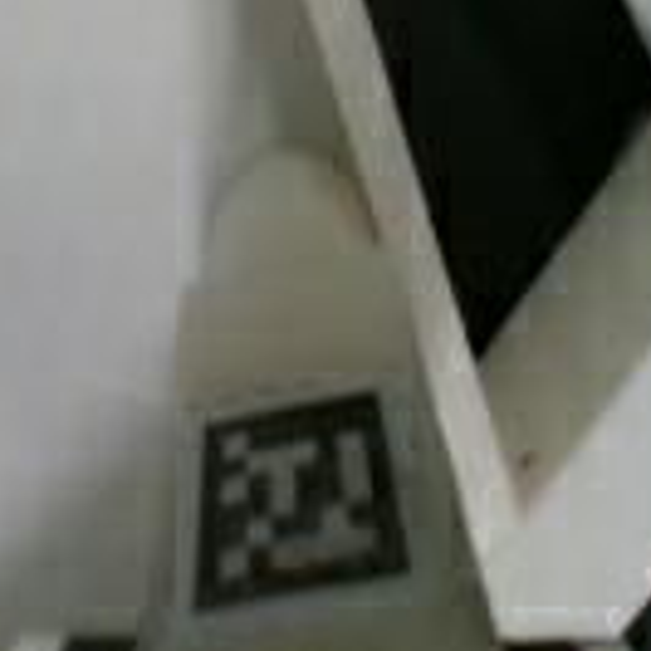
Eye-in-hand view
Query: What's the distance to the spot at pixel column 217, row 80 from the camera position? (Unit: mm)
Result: I'd estimate 131 millimetres.
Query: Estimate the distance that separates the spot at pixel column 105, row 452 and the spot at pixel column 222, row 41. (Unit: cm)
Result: My estimate is 5.1 centimetres.
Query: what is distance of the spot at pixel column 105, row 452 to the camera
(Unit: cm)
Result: 14.7 centimetres.
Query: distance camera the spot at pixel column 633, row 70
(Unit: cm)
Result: Around 13.1 centimetres.
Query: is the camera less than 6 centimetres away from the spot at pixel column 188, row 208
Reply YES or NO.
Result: NO
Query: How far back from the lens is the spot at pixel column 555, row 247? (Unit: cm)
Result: It's roughly 13.7 centimetres from the lens.
